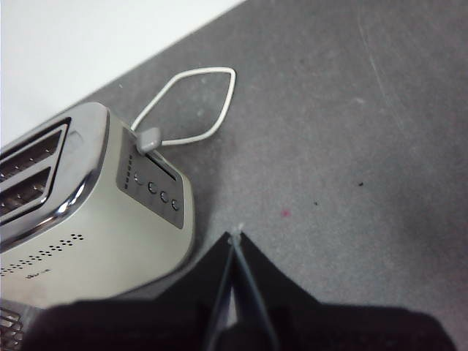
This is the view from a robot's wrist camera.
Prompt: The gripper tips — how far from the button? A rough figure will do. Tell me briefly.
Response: Something like 24 centimetres.

